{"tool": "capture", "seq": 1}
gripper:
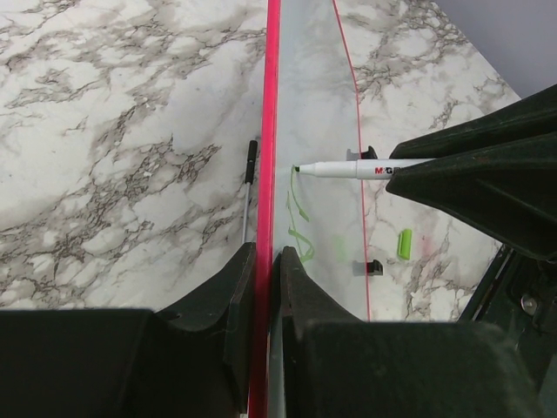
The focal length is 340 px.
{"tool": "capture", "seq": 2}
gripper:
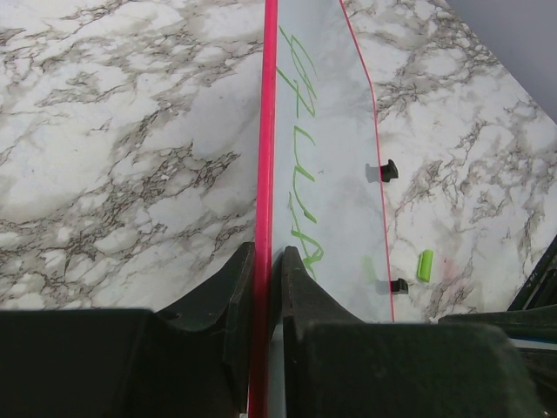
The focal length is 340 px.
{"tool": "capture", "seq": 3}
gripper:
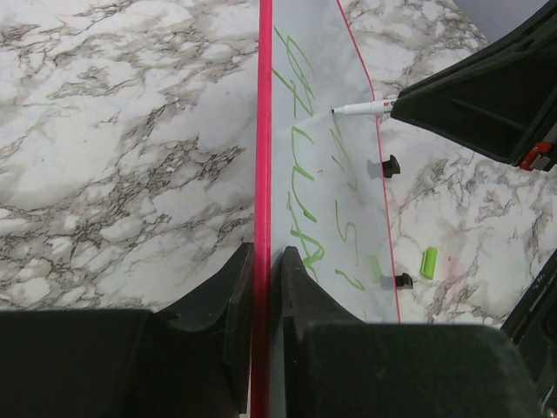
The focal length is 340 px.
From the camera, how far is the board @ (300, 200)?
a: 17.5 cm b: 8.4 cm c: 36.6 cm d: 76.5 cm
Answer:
a
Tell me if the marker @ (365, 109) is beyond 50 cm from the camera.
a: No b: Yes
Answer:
a
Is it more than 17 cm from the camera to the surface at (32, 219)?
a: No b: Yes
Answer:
b
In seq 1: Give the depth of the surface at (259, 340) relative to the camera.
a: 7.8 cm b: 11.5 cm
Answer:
b
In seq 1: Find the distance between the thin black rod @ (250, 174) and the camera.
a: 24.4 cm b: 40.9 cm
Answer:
b
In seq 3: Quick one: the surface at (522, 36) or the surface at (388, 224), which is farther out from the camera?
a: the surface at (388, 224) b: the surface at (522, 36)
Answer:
a
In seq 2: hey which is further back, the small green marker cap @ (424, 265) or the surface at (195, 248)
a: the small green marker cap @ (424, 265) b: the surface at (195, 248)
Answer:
a
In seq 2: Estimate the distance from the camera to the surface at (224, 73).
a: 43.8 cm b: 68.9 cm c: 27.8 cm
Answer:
a
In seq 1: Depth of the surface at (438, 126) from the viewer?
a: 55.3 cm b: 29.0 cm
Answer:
a
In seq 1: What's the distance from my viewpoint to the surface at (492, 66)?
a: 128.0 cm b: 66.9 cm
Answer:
b
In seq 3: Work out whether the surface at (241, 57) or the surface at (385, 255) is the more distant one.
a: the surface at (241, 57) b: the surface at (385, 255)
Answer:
a
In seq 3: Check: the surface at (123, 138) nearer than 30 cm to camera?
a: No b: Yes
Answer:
a
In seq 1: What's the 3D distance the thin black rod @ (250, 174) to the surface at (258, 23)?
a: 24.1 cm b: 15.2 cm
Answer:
a
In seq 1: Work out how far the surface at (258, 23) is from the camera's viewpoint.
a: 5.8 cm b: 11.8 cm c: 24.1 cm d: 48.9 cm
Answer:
d
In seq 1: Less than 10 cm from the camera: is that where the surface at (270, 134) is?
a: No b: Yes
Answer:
a
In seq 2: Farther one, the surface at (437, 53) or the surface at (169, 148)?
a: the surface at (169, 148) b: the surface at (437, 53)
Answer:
b
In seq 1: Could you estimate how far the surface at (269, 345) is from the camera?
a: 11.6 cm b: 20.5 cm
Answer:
a
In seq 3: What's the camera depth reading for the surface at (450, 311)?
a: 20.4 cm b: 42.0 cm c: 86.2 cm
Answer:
b
